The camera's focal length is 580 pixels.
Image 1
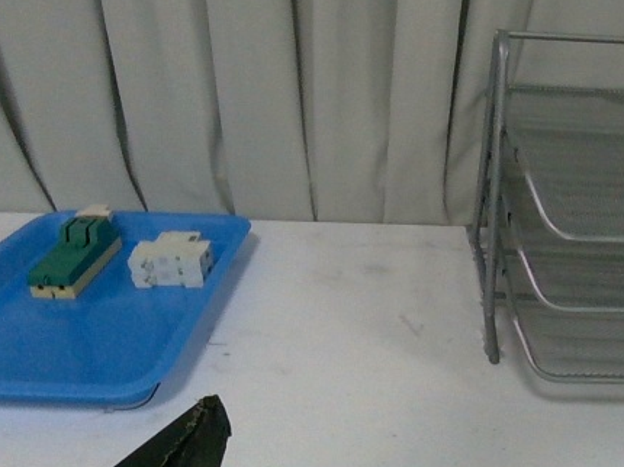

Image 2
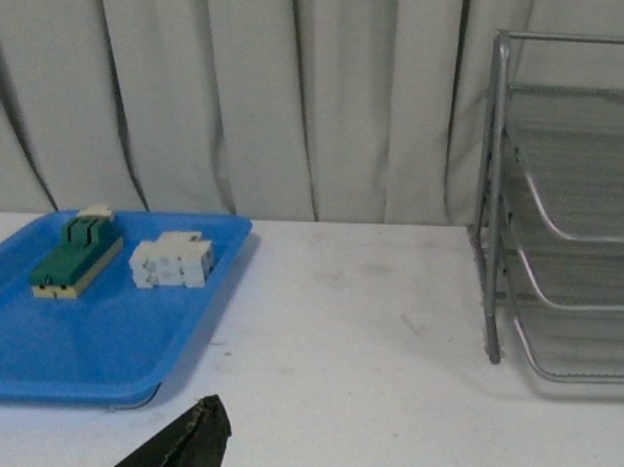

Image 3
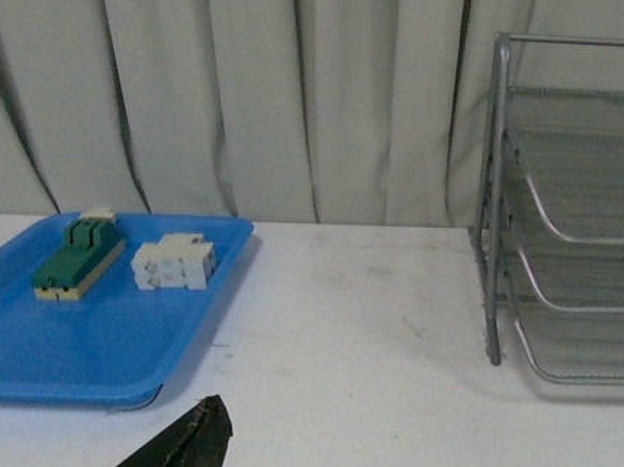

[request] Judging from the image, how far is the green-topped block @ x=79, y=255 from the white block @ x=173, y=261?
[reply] Around 10.8 centimetres, point to point.
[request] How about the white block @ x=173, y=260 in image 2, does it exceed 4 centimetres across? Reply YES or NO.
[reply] YES
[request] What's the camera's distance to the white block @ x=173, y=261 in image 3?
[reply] About 61.0 centimetres from the camera.
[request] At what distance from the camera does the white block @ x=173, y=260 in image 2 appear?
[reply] Approximately 60.9 centimetres.
